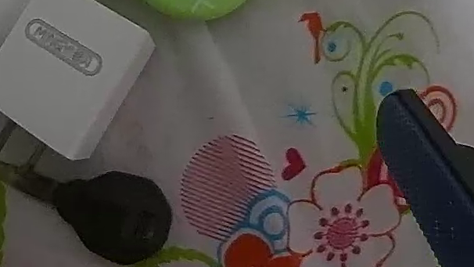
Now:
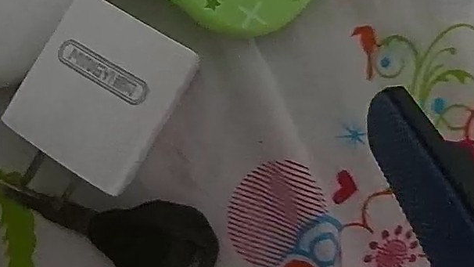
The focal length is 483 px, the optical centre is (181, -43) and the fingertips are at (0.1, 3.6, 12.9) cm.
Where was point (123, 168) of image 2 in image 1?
[81, 133]
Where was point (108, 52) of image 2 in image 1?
[69, 29]
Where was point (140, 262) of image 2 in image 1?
[102, 238]
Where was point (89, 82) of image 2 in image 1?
[51, 56]
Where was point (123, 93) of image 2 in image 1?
[80, 65]
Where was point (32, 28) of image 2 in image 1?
[4, 10]
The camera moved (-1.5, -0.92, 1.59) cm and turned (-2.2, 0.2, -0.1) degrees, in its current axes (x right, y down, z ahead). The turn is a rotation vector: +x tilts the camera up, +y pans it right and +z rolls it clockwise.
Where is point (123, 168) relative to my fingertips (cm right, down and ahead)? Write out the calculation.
Match in image 1: (81, 133)
Lens distortion: large, but it mostly cancels out here
With the camera's turn undone = (81, 133) rotated by (2.2, -0.2, 0.1) degrees = (80, 112)
Shift in y = 112 − 168 = -56 px
Pixels from centre = 112 − (-43) = 155 px
Depth = (focal length × move down − pixels from centre × move ahead) ÷ shift = (483 × (-0.92) − 155 × 1.59) ÷ (-56) = (-444.36 − 246.45) ÷ (-56) = -690.81 ÷ (-56) = 12.3 cm
Right of the camera ≈ -1.6 cm
Down from the camera ≈ 5.8 cm
From the fingertips = (right, down, depth) − fingertips = (-1.6, 5.8, 12.3) − (0.1, 3.6, 12.9) = (-1.7, 2.2, -0.6) cm
Between the fingers? no
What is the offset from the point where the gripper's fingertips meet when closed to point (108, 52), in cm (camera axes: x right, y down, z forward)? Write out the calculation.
Match in image 1: (69, 29)
Lens distortion: small
With the camera's turn undone = (69, 29) rotated by (2.2, -0.2, 0.1) degrees = (68, 10)
Shift in y = 10 − 52 = -42 px
Pixels from centre = 10 − (-43) = 53 px
Depth = (focal length × move down − pixels from centre × move ahead) ÷ shift = (483 × (-0.92) − 53 × 1.59) ÷ (-42) = (-444.36 − 84.27) ÷ (-42) = -528.63 ÷ (-42) = 12.6 cm
Right of the camera = (x − centre x) × depth ÷ focal length = (108 − 181) × 12.6 ÷ 483 = -1.9 cm
Down from the camera = (y − centre y) × depth ÷ focal length = (52 − (-43)) × 12.6 ÷ 483 = 2.5 cm
From the fingertips = (right, down, depth) − fingertips = (-1.9, 2.5, 12.6) − (0.1, 3.6, 12.9) = (-2.0, -1.1, -0.3) cm
Between the fingers? maybe
